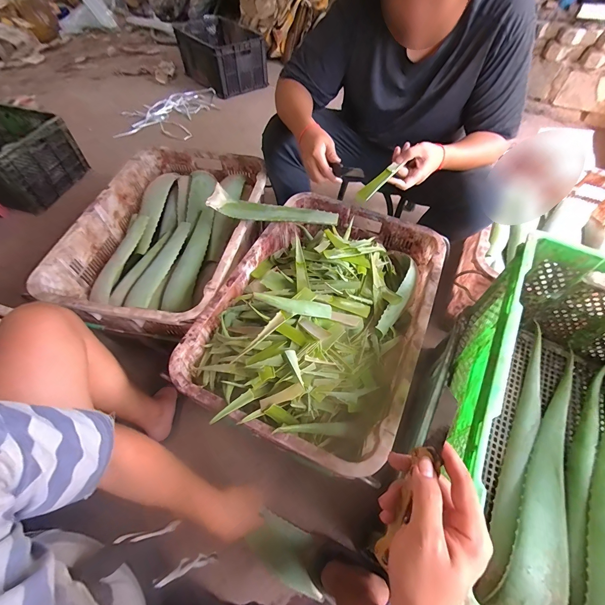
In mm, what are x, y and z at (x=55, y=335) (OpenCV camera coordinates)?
(-440, 60, 541)

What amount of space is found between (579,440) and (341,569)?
58.5 centimetres

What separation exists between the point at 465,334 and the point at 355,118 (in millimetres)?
813

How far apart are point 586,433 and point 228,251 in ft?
3.032

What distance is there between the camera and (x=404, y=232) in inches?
35.47

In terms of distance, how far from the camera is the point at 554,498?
544mm

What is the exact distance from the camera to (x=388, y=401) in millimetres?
612

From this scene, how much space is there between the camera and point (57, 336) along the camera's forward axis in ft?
1.780

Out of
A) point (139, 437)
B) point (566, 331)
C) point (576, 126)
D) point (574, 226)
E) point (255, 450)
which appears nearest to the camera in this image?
point (139, 437)

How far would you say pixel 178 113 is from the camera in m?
1.969

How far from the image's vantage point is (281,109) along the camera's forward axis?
0.841m

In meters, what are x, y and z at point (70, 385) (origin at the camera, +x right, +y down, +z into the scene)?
(-0.420, 0.151, 0.549)

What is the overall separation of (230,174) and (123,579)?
1.124 metres

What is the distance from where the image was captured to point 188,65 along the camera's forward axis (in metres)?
2.244

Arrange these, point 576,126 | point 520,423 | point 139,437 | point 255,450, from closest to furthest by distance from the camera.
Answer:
1. point 139,437
2. point 520,423
3. point 255,450
4. point 576,126

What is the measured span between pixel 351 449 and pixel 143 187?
3.580 ft

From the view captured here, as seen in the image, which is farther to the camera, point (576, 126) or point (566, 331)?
point (576, 126)

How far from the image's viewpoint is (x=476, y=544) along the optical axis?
22.9 centimetres

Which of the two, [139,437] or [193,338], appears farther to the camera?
[193,338]

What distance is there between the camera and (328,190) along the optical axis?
136.7cm

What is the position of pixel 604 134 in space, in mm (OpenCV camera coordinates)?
(1953, -1087, 1964)

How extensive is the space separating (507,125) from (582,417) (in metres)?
0.717

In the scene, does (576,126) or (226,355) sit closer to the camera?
(226,355)
